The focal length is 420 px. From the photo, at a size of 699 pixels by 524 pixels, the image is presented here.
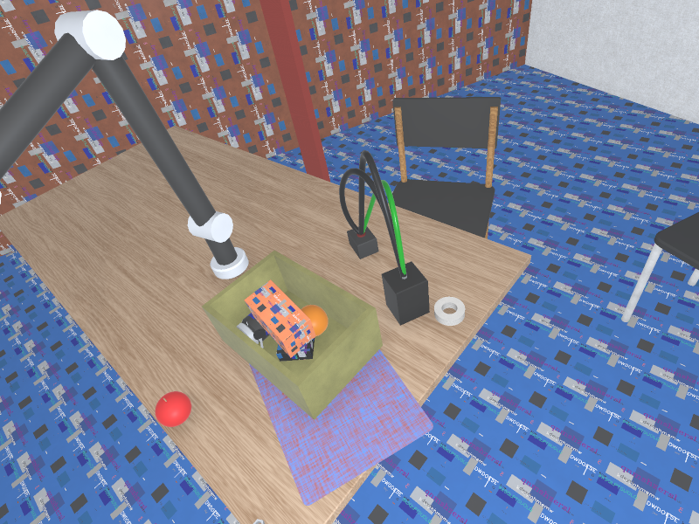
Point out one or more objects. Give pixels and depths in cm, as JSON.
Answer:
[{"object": "box", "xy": [280, 318], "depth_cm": 75.2}]

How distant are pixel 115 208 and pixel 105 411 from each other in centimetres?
99.0

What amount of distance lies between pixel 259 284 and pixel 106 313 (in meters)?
0.446

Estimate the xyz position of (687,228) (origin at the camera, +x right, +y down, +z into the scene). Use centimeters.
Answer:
(118.4, -11.8, 146.1)

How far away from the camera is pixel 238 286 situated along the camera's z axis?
889 millimetres

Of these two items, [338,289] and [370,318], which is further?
[338,289]

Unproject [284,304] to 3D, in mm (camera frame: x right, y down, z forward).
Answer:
(-120, 78, 767)

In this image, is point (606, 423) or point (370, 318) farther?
point (606, 423)

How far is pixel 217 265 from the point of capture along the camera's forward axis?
107.6 centimetres

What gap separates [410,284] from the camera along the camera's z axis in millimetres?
826

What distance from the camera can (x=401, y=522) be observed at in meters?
1.362

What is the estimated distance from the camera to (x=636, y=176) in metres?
2.419

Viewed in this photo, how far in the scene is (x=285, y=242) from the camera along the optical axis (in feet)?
3.784

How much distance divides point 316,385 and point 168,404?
0.286 m

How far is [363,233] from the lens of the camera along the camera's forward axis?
3.410ft

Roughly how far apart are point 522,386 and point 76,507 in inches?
69.42

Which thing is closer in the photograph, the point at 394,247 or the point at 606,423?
the point at 394,247

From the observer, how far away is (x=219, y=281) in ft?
3.546
